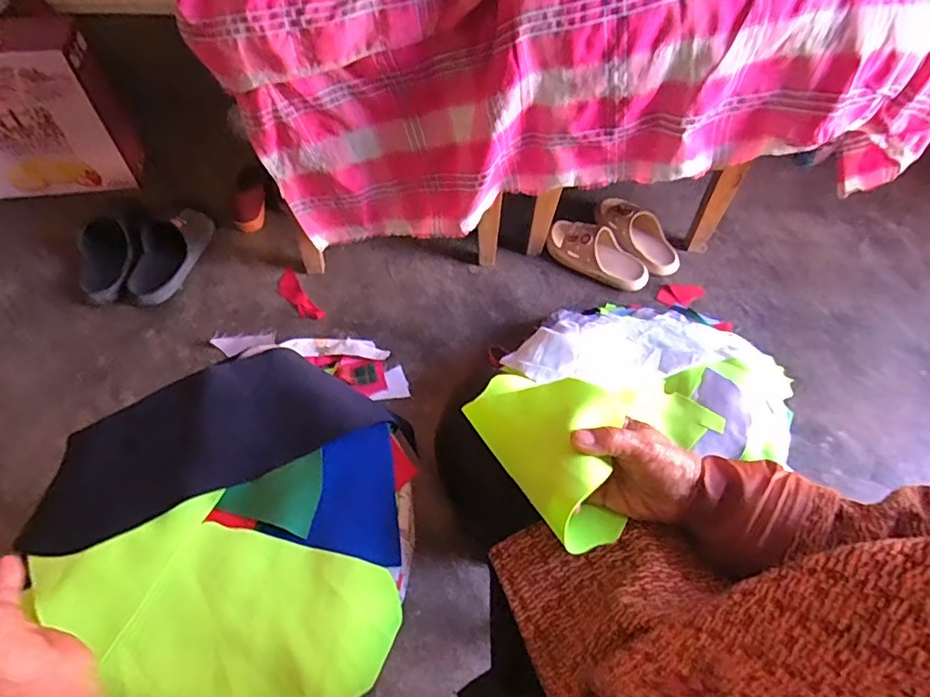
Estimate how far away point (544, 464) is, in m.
0.40
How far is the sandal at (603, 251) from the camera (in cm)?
112.6
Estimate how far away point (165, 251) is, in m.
1.04
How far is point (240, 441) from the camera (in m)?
0.47
